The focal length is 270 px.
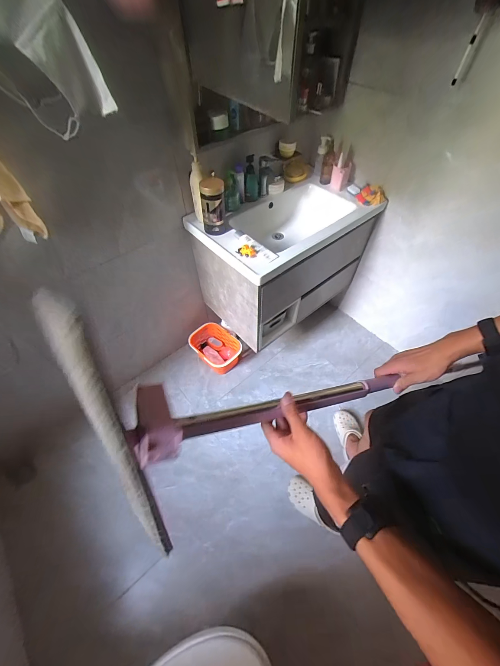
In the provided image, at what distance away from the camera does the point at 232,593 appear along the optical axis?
105.5 cm

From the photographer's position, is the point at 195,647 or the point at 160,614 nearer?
the point at 195,647

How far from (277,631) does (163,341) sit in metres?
1.367

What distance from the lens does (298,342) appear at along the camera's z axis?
5.718ft

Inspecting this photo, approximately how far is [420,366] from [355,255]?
3.458 ft

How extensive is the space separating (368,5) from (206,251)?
940mm

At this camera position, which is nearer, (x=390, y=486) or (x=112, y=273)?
(x=390, y=486)

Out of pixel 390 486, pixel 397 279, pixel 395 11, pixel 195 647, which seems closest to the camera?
pixel 390 486

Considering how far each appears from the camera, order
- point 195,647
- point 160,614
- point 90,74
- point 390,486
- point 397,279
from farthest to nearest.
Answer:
1. point 397,279
2. point 160,614
3. point 195,647
4. point 90,74
5. point 390,486

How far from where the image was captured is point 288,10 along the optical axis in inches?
27.98

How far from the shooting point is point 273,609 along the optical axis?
40.43 inches

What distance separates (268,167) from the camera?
1.203 m

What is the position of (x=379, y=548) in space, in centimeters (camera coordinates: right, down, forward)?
(14.1, 23.5, 29.3)

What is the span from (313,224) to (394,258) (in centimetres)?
44.6

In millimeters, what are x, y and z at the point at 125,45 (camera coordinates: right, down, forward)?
(-334, -769, 720)

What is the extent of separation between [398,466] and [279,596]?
108.0 cm

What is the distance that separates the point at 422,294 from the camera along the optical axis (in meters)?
1.403

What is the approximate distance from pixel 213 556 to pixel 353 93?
6.403 ft

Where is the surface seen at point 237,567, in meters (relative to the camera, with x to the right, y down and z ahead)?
(-0.052, 0.957, 1.100)

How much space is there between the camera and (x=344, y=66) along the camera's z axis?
3.374 ft

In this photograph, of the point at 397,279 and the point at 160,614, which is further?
the point at 397,279

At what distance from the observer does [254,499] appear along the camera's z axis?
48.62 inches

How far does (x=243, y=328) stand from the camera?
53.66 inches
